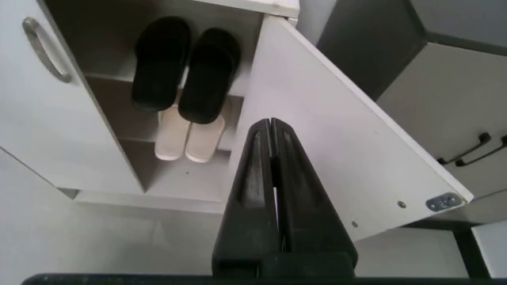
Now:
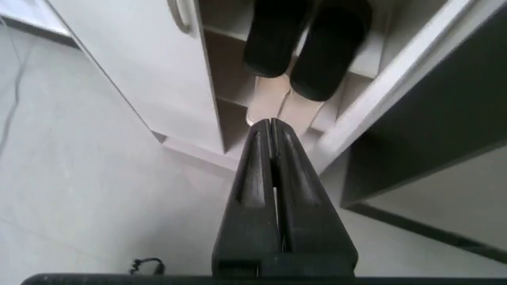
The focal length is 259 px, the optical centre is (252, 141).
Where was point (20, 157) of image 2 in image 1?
out of view
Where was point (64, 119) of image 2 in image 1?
out of view
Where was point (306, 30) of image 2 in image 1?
[187, 66]
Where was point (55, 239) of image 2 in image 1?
out of view
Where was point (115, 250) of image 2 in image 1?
out of view
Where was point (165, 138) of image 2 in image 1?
[77, 192]
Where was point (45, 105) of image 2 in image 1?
out of view
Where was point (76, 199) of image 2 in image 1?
out of view
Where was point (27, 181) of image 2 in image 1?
out of view
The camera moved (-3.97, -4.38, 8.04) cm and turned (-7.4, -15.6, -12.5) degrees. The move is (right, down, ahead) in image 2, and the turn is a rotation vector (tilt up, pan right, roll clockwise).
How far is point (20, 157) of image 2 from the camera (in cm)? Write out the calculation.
Match in image 1: out of view, so can't triangulate
Estimated depth ~ 98.9 cm
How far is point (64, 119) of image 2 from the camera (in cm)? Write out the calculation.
Match in image 1: out of view, so can't triangulate
Estimated depth ~ 104.6 cm
